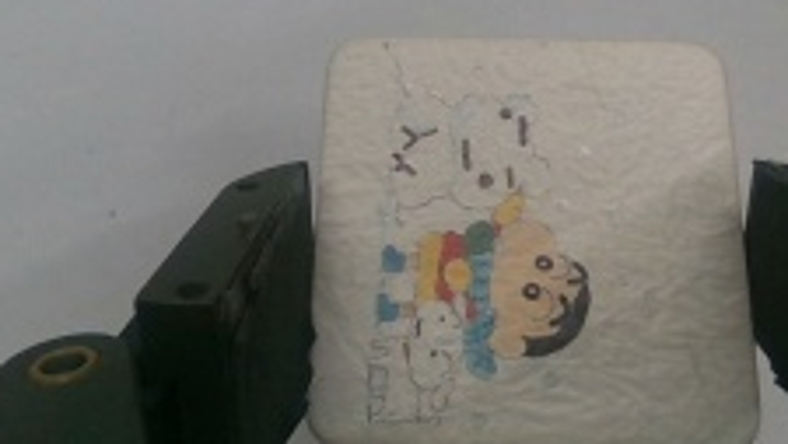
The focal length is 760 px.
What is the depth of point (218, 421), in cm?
6.7
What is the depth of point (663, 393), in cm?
8.5
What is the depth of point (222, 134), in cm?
15.8
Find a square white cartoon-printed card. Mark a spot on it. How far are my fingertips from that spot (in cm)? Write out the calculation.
Where the fingertips would meet: at (517, 256), depth ≈ 11.4 cm
Square white cartoon-printed card: at (530, 309), depth ≈ 8.7 cm
Forward = object depth - fingertip depth = 8.7 - 11.4 = -2.7 cm
Right of the fingertips ≈ -0.1 cm
Down from the fingertips ≈ 0.4 cm
Total distance = sqrt(forward^2 + right^2 + down^2) = sqrt((-2.7)^2 + (-0.1)^2 + 0.4^2) = 2.7 cm
